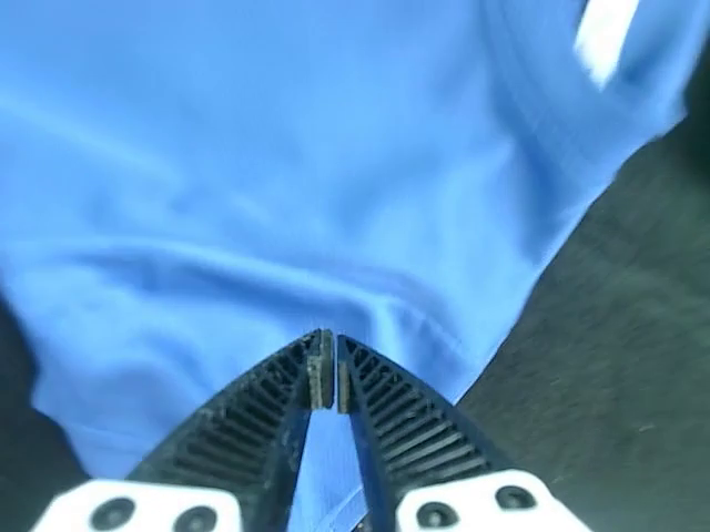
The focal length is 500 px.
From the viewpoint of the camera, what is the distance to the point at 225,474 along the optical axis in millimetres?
81

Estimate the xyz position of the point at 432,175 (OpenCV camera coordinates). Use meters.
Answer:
(0.024, -0.024, 0.145)

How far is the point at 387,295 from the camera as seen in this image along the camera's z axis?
146mm

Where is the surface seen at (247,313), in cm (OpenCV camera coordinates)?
(-2.8, 1.5, 14.1)

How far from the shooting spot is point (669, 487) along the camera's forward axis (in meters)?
0.187

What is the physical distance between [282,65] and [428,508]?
112 mm

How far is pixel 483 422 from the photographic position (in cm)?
17.4

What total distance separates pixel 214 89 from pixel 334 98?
0.032 m

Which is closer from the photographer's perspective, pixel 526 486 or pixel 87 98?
pixel 526 486

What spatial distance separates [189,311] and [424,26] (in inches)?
4.01

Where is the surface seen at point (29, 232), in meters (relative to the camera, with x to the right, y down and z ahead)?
(-0.083, -0.007, 0.132)

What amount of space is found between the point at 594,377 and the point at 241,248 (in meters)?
0.128

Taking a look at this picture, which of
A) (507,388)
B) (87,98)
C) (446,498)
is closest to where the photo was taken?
(446,498)

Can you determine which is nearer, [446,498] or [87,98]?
[446,498]

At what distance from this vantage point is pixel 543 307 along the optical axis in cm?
16.9

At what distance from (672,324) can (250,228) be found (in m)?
0.147

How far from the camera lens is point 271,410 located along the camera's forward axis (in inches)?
3.85

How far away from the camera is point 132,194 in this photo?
0.134 metres

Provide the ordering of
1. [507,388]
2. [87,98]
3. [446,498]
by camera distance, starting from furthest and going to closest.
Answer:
1. [507,388]
2. [87,98]
3. [446,498]

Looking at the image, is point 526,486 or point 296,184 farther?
point 296,184

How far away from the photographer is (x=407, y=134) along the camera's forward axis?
0.143m

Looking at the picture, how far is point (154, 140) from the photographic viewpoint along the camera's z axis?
134mm

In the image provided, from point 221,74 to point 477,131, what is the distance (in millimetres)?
73
